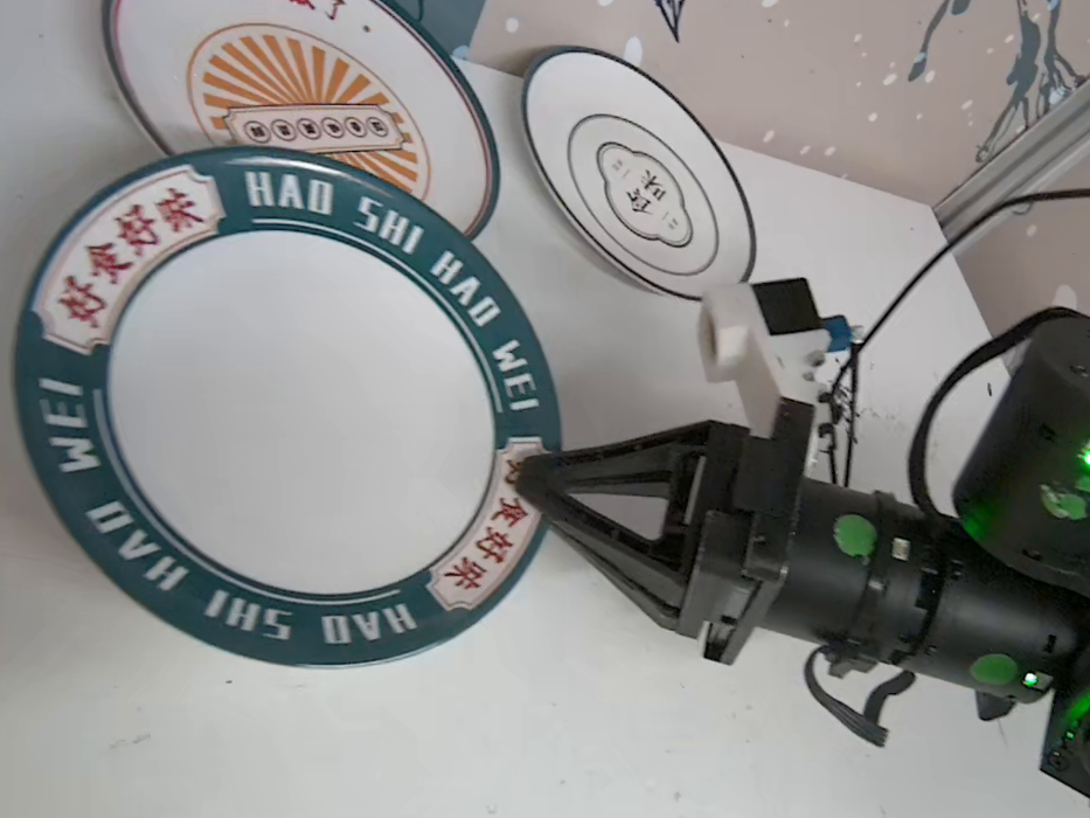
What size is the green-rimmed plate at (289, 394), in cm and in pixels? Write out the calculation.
True size ≈ 18.2 cm
Opposite edges: (233, 649), (334, 162)
Apparent size = √((334 - 233)² + (649 - 162)²) = 497 px
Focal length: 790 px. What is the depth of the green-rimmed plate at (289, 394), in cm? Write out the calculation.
Distance from the camera = focal length · true size / apparent size = 790 · 18.2 / 497 = 28.9 cm
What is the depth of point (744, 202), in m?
0.549
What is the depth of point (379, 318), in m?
0.321
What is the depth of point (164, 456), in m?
0.261
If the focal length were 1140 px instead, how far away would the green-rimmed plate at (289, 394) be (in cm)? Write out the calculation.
Distance from the camera = focal length · true size / apparent size = 1140 · 18.2 / 497 = 41.7 cm
